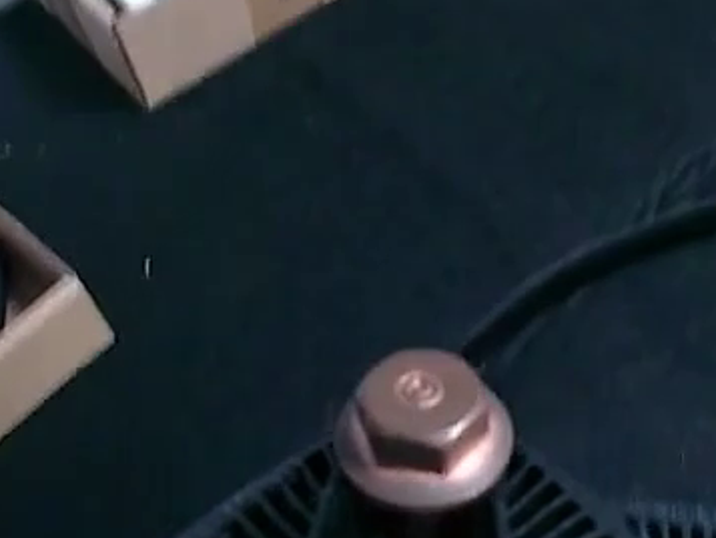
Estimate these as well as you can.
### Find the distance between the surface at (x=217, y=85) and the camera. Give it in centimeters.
38.6 cm

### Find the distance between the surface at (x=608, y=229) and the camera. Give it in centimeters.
34.0 cm

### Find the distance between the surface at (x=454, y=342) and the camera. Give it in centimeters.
32.0 cm

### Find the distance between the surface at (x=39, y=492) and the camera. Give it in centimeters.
30.8 cm

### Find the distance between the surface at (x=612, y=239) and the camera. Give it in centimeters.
33.1 cm

